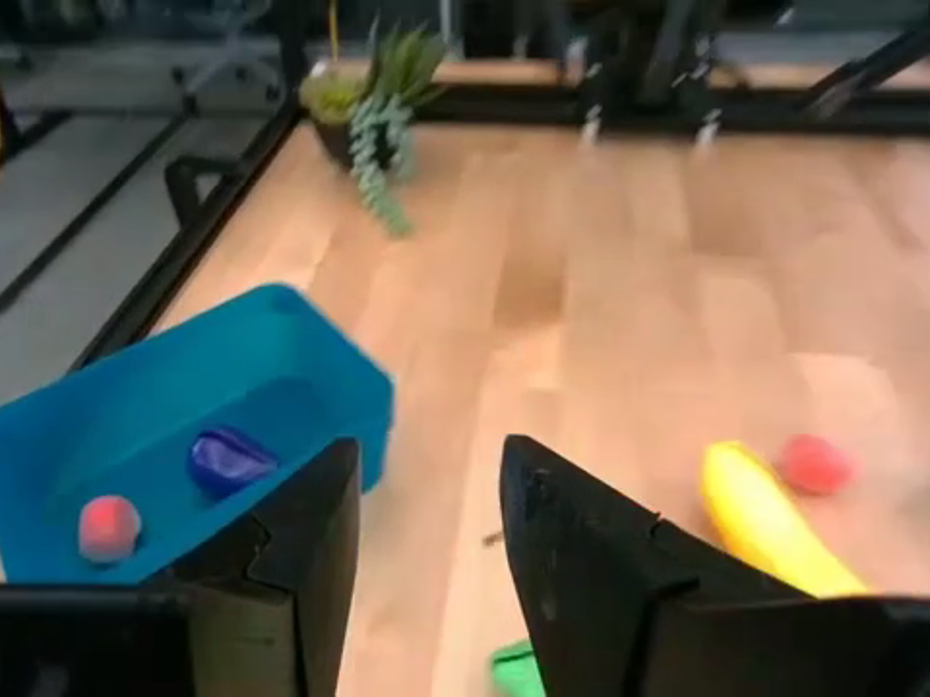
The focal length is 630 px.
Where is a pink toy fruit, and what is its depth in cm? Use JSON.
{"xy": [109, 525], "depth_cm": 30.5}
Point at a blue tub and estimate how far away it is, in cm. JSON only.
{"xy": [256, 368], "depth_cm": 39.7}
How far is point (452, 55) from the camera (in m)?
0.893
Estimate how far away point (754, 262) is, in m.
0.454
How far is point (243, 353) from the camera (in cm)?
38.7
